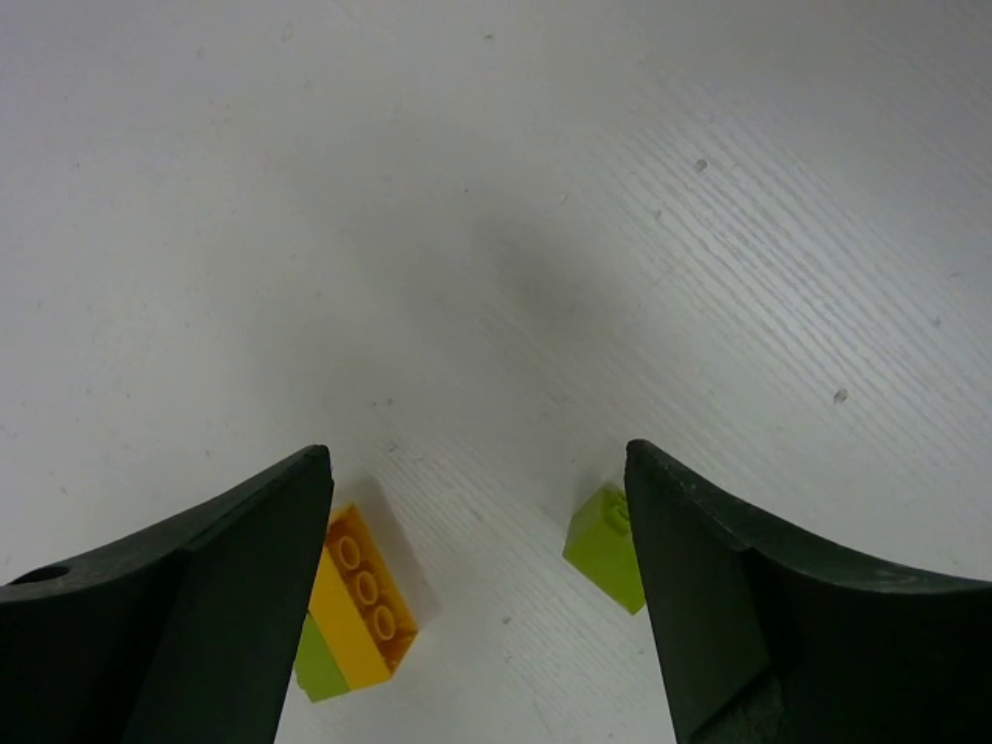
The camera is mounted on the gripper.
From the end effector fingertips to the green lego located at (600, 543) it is 8 cm.
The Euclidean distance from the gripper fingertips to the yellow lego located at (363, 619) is 12 cm.
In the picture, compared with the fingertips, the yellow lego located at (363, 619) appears lower.
